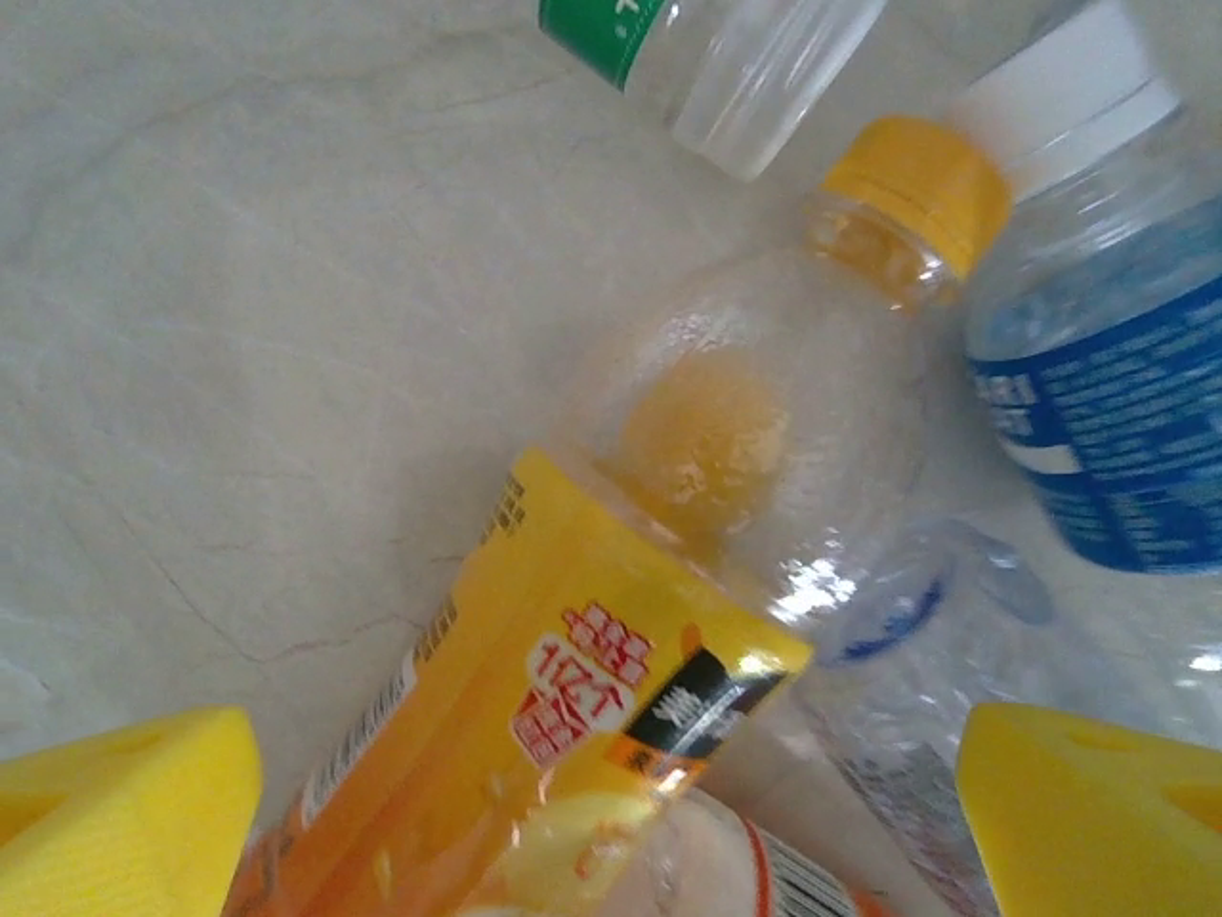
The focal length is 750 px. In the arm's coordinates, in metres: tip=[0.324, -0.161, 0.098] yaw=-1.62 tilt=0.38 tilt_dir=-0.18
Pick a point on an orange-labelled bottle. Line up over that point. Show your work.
Orange-labelled bottle: pixel (573, 667)
Where the gripper would land: (598, 686)
Offset right in the image ≈ -0.003 m
Offset up in the image ≈ 0.003 m
Image right, in the arm's axes = (cos(yaw), sin(yaw)) = (cos(-1.62), sin(-1.62)) = (-0.049, -0.999)
Image up, in the arm's axes = (-sin(yaw), cos(yaw)) = (0.999, -0.049)
Move = offset right × image right + offset up × image up = -0.003 × (-0.049, -0.999) + 0.003 × (0.999, -0.049) = (0.003, 0.003) m
Target = tip + move = (0.324, -0.161) + (0.003, 0.003) = (0.327, -0.158) m
Distance to move = √(0.003² + 0.003²) = 0.004 m
Lined up before the move (within 0.02 m)? 0.004 < 0.02, so yes
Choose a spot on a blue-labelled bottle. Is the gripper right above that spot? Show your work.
Blue-labelled bottle: pixel (1098, 381)
Where the gripper would land: (598, 686)
Offset right in the image ≈ 0.082 m
Offset up in the image ≈ 0.045 m
Image right, in the arm's axes = (cos(yaw), sin(yaw)) = (cos(-1.62), sin(-1.62)) = (-0.049, -0.999)
Image up, in the arm's axes = (-sin(yaw), cos(yaw)) = (0.999, -0.049)
Move = offset right × image right + offset up × image up = 0.082 × (-0.049, -0.999) + 0.045 × (0.999, -0.049) = (0.041, -0.084) m
Target = tip + move = (0.324, -0.161) + (0.041, -0.084) = (0.365, -0.245) m
Distance to move = √(0.041² + (-0.084)²) = 0.093 m
Lined up (within 0.02 m)? 0.093 ≥ 0.02, so no
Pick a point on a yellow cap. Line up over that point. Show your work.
Yellow cap: pixel (917, 180)
Where the gripper would land: (598, 686)
Offset right in the image ≈ 0.054 m
Offset up in the image ≈ 0.079 m
Image right, in the arm's axes = (cos(yaw), sin(yaw)) = (cos(-1.62), sin(-1.62)) = (-0.049, -0.999)
Image up, in the arm's axes = (-sin(yaw), cos(yaw)) = (0.999, -0.049)
Move = offset right × image right + offset up × image up = 0.054 × (-0.049, -0.999) + 0.079 × (0.999, -0.049) = (0.076, -0.058) m
Target = tip + move = (0.324, -0.161) + (0.076, -0.058) = (0.400, -0.219) m
Distance to move = √(0.076² + (-0.058)²) = 0.096 m
Lined up before the move (within 0.02 m)? 0.096 ≥ 0.02, so no
